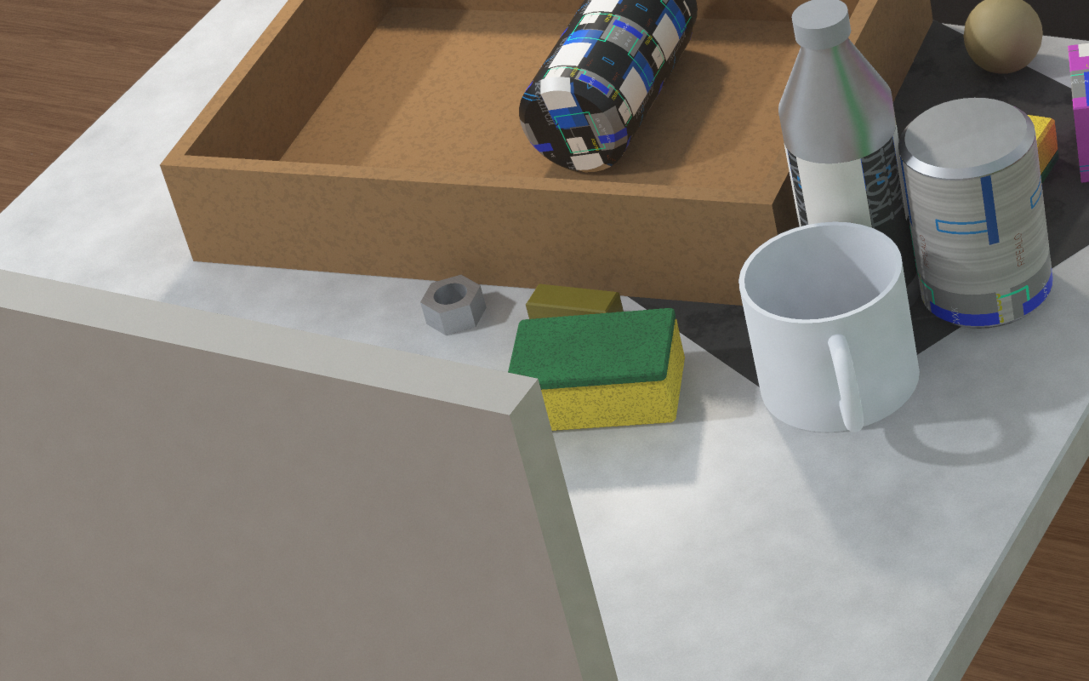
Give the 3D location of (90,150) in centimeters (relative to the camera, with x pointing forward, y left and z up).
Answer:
(191.4, 30.8, 12.9)

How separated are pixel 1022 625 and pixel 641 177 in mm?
669

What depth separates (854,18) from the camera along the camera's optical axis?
1707 millimetres

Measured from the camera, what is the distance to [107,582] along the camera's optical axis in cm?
116.8

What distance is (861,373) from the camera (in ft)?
4.940

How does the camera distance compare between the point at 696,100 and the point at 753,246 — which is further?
the point at 696,100

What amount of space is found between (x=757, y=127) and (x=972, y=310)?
10.17 inches

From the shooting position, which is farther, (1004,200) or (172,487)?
(1004,200)

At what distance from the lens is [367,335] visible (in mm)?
1685

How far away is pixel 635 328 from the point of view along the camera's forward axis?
5.170 ft

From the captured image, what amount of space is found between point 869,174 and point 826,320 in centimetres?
9.9

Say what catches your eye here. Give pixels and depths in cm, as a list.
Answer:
- nut (453, 305): 166.2 cm
- sponge (603, 367): 155.4 cm

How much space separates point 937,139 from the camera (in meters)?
1.531

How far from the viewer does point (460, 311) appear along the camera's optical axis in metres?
1.660

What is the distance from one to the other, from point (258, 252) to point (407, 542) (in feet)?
2.418

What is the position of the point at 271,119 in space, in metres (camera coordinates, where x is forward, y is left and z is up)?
(1.836, 0.177, 0.144)

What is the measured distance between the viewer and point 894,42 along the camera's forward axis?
1.756m
